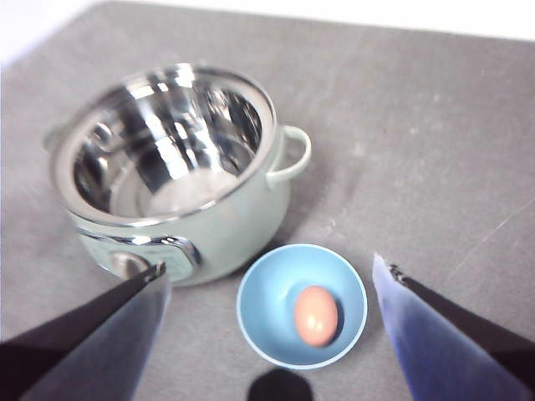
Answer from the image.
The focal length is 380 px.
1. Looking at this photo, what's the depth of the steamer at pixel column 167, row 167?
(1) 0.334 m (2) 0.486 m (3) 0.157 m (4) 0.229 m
2
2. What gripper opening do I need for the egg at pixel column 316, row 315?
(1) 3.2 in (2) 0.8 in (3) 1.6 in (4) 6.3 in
3
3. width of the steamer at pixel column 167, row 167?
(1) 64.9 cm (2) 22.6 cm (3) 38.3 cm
2
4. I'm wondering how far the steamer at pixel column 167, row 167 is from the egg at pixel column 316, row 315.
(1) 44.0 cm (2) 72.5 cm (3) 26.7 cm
3
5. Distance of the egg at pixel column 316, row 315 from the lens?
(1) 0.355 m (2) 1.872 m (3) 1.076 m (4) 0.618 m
1
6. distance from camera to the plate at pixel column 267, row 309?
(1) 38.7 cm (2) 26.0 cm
1
